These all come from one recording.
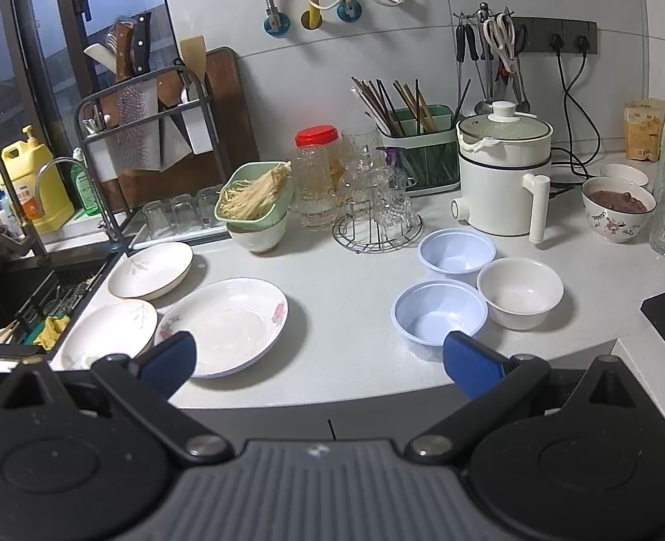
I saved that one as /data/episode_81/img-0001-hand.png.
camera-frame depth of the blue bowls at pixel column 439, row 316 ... 49.9 centimeters
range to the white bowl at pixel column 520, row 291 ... 49.7 centimeters
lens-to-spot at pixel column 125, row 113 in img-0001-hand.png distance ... 61.5 centimeters
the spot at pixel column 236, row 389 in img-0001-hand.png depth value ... 44.9 centimeters
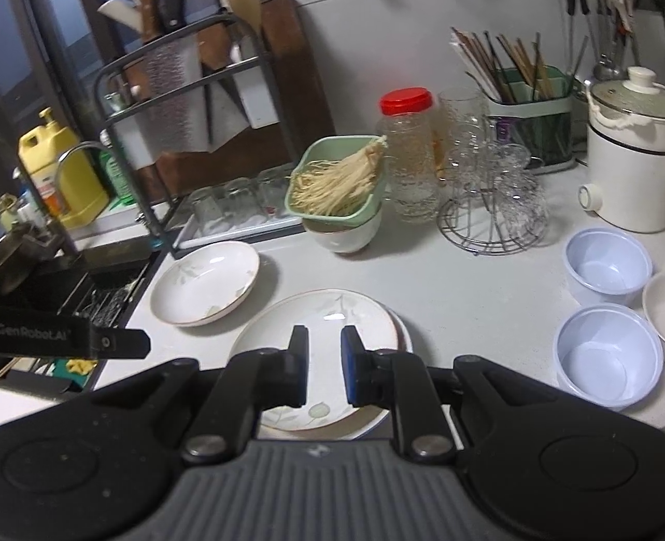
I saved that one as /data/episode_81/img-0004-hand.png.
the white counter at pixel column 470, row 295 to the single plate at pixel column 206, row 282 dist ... 39.8 centimeters
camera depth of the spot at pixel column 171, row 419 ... 6.8 centimeters
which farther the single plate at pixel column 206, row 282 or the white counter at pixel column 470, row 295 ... the single plate
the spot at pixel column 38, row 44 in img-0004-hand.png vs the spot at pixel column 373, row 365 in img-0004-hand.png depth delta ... 54.4 centimeters
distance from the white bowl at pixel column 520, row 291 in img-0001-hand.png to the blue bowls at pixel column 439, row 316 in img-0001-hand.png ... 12.7 centimeters
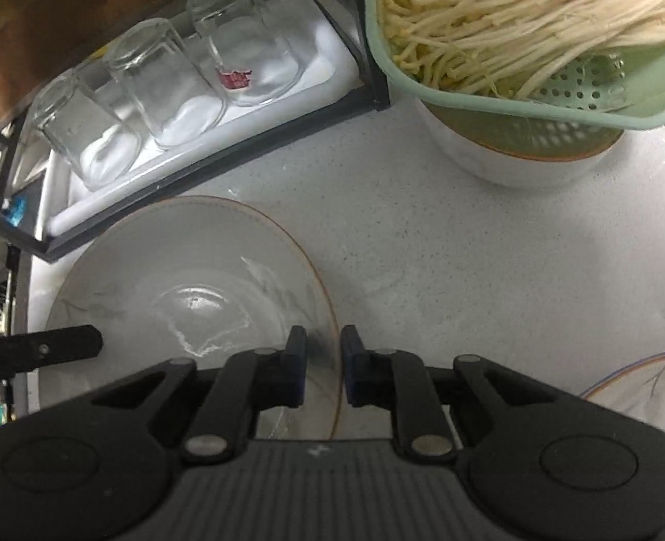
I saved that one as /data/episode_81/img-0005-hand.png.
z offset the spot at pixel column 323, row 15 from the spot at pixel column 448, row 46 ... 13.3 centimeters
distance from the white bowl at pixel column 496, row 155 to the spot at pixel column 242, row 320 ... 13.7 centimeters
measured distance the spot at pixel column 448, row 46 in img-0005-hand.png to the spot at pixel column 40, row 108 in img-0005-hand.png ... 26.9 centimeters
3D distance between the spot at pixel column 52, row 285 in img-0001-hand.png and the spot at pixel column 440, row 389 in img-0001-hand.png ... 96.8 centimeters
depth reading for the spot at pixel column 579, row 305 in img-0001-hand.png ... 45.4 centimeters
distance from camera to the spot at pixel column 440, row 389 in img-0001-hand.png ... 41.1 centimeters
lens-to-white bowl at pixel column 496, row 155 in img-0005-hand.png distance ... 13.8 centimeters
